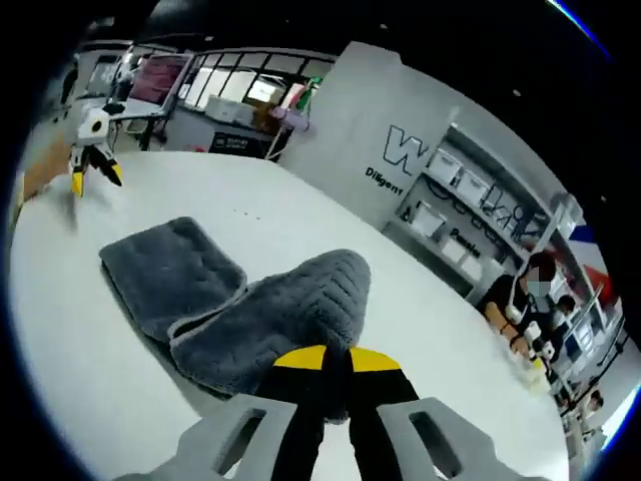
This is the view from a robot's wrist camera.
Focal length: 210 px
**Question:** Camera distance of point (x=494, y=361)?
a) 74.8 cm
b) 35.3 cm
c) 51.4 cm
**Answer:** c) 51.4 cm

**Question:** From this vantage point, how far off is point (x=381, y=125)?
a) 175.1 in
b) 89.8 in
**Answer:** b) 89.8 in

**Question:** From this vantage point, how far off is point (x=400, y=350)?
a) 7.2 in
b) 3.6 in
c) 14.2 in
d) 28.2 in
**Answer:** c) 14.2 in

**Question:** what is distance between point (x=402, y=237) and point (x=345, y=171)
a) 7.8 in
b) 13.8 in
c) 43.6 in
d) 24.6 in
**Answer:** c) 43.6 in

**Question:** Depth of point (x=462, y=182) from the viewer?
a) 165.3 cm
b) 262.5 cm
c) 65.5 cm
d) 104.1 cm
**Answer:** a) 165.3 cm

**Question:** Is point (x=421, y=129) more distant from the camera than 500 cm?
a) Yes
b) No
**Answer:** b) No

